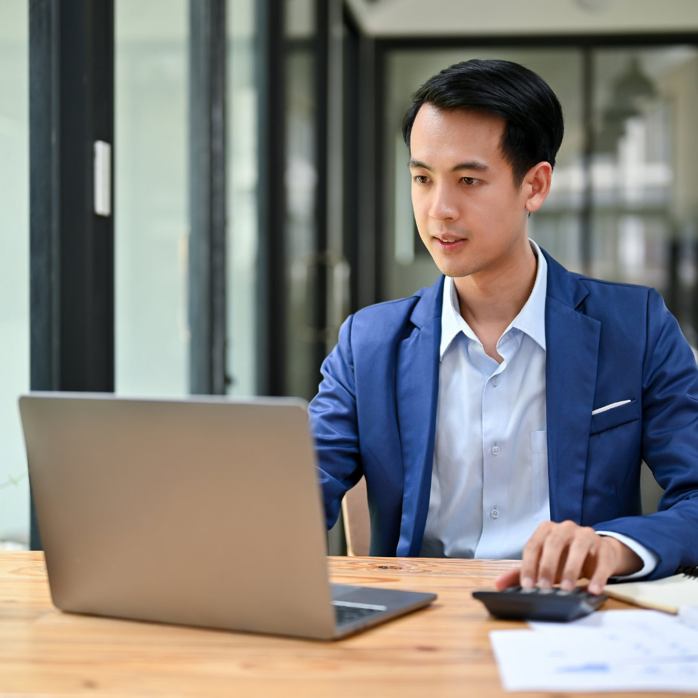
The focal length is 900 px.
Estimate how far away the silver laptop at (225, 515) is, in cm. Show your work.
Endpoints: (49, 585), (434, 596)
True size ~ 35.1 cm
Size in pixels = sqrt((434 - 49)**2 + (596 - 585)**2) = 385 px
Distance = focal length * true size / size in pixels = 900 * 35.1 / 385 = 82.1 cm
